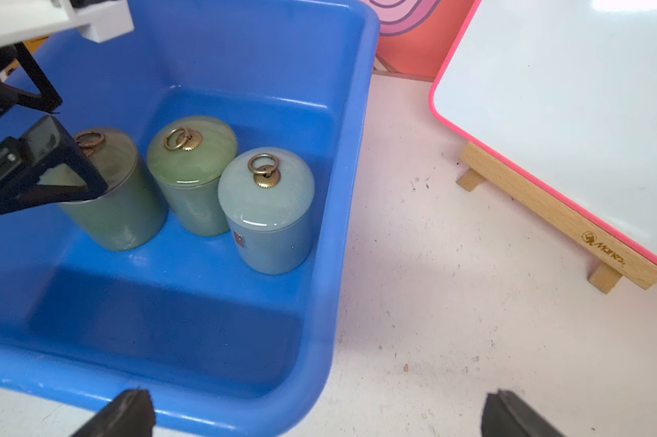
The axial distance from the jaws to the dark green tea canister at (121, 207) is 20.7 centimetres.
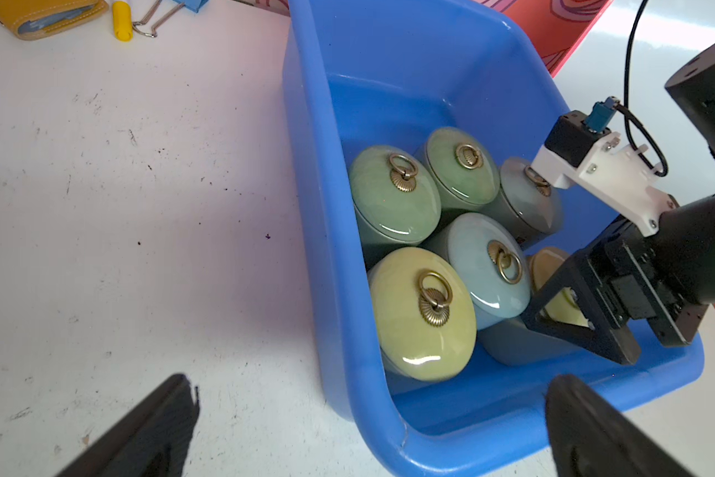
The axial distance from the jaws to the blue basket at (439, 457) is 3.1 centimetres.
